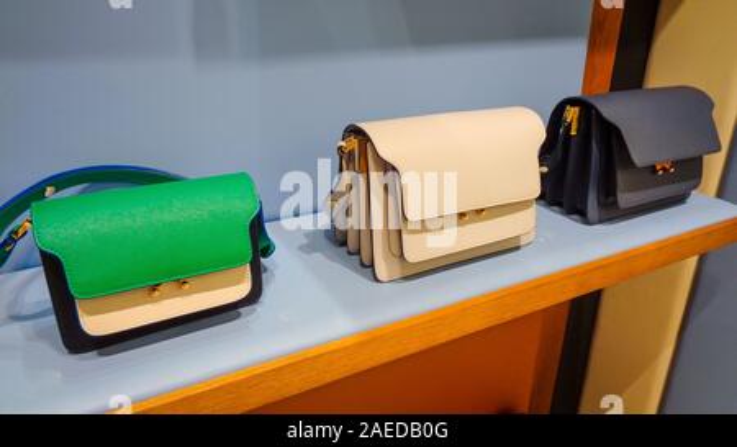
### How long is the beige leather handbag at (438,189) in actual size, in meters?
0.226 m

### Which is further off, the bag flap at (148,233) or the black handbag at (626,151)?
the black handbag

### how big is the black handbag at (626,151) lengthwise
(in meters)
0.227 m

